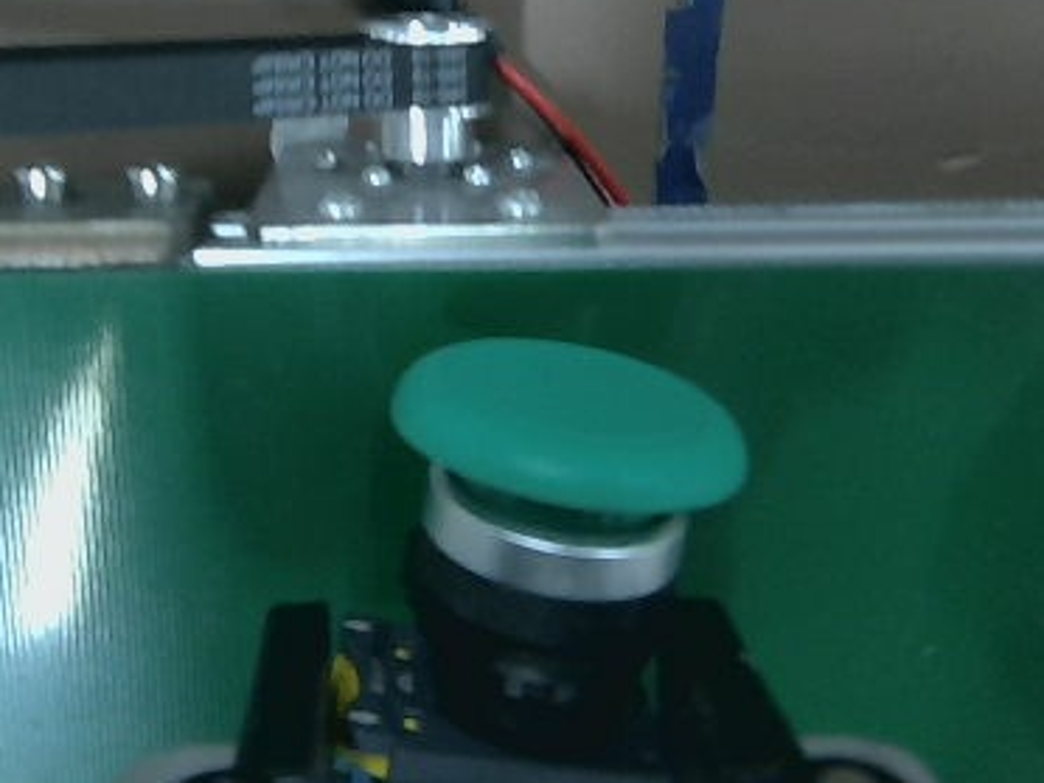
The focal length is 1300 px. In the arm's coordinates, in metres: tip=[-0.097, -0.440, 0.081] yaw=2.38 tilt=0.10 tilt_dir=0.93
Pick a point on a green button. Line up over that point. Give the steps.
Green button: pixel (559, 425)
Spot straight below the gripper: (490, 679)
Gap right in the image ~ 0.007 m
Gap up in the image ~ 0.037 m
Image right, in the arm's axes = (cos(yaw), sin(yaw)) = (cos(2.38), sin(2.38)) = (-0.724, 0.690)
Image up, in the arm's axes = (-sin(yaw), cos(yaw)) = (-0.690, -0.724)
Move = gap right * image right + gap up * image up = 0.007 * (-0.724, 0.690) + 0.037 * (-0.690, -0.724) = (-0.031, -0.022) m
New position = tip + move = (-0.097, -0.440) + (-0.031, -0.022) = (-0.128, -0.462) m
Distance to move = sqrt((-0.031)**2 + (-0.022)**2) = 0.038 m
Lined up to begin with (within 0.02 m)? 0.038 >= 0.02, so no
